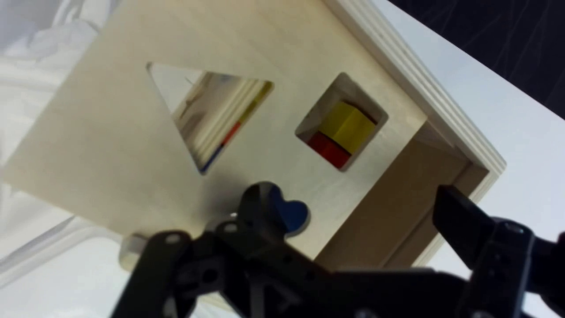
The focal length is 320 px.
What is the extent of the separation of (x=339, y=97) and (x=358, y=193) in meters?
0.05

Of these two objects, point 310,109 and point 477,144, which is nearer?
point 310,109

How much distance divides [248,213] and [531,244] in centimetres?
9.8

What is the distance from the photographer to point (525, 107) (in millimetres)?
360

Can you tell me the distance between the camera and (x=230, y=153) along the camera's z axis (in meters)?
0.14

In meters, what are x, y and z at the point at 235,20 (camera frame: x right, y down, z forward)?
(-0.019, -0.053, 0.123)

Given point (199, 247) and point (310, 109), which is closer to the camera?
point (199, 247)

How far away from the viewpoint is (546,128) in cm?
38.1

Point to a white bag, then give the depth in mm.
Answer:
[40,88], 185 mm

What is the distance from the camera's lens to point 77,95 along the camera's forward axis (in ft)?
0.38

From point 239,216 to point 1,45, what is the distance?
0.508ft

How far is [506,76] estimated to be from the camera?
1.25 m

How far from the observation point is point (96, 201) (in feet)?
0.43

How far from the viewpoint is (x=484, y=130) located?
35.0cm

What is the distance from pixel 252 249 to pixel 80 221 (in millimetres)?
206

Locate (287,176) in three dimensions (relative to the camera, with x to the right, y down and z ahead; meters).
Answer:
(0.001, 0.007, 0.156)

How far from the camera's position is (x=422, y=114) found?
0.17 meters
